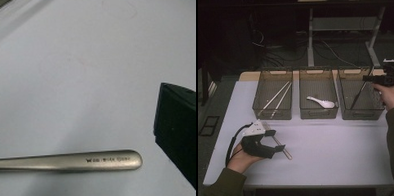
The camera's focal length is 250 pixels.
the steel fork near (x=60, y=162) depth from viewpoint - 0.153 m.
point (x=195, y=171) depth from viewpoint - 0.087 m.
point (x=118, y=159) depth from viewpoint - 0.168 m.
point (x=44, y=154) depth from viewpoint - 0.157 m.
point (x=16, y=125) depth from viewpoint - 0.163 m.
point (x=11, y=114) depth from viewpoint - 0.166 m.
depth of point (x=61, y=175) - 0.153 m.
